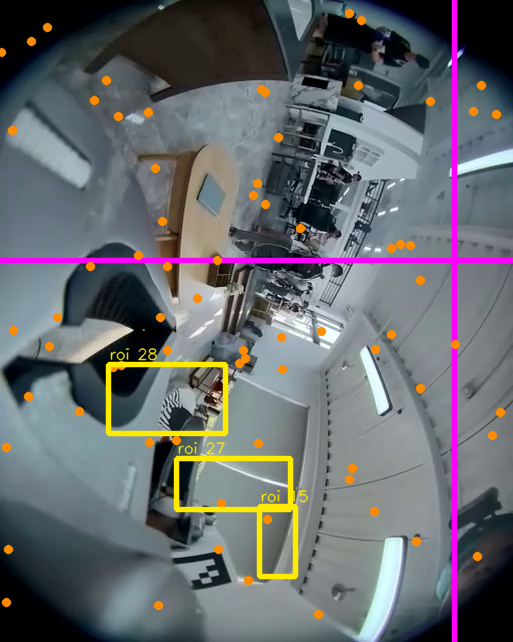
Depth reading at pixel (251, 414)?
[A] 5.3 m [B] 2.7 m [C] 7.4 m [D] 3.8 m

B

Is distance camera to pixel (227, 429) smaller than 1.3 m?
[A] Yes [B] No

B

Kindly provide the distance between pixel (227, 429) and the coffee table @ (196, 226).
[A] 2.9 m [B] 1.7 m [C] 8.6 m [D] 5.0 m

A

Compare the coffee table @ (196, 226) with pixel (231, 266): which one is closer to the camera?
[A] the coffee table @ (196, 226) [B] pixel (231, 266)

A

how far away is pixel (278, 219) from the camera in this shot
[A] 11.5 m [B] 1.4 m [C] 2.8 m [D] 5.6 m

C

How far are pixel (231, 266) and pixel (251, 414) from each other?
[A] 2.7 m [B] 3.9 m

A

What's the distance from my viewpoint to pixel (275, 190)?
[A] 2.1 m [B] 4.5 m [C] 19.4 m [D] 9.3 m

A

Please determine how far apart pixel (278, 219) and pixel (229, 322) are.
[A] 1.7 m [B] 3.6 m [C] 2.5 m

C

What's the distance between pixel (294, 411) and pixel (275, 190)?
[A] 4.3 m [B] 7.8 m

A

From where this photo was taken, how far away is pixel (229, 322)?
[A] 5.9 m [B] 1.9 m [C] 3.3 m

C

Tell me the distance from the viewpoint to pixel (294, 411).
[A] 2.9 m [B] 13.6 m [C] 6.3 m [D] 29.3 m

A

